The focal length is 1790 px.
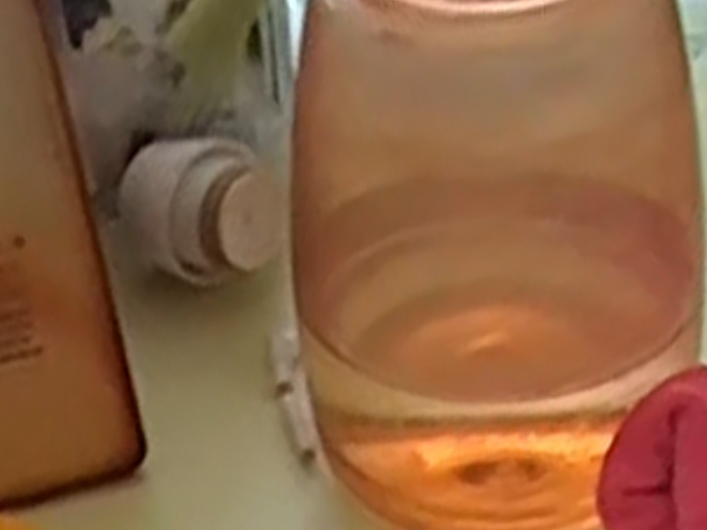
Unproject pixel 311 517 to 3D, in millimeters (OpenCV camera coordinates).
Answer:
(-14, 82, 582)

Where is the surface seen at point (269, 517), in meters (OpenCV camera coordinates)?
(-0.027, 0.083, 0.589)

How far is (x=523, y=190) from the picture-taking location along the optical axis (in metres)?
0.55

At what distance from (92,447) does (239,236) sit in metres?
0.11

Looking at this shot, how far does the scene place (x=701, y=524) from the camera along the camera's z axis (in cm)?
51.0

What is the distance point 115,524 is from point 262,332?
0.09m

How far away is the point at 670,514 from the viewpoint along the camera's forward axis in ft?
1.67

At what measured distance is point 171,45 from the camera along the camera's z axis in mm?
685

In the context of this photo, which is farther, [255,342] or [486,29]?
[255,342]

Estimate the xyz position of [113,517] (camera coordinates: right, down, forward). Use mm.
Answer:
(-80, 84, 602)

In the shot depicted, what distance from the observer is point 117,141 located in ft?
2.32

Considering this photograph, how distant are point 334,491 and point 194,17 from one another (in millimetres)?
199

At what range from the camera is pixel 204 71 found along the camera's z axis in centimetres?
68.7

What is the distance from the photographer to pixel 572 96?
50.9 cm

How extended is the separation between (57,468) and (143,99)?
0.17 m

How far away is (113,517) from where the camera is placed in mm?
602

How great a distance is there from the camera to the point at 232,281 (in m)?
0.66

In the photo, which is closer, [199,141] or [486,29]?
[486,29]

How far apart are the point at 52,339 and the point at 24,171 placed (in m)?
0.05

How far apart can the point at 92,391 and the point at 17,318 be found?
34 millimetres
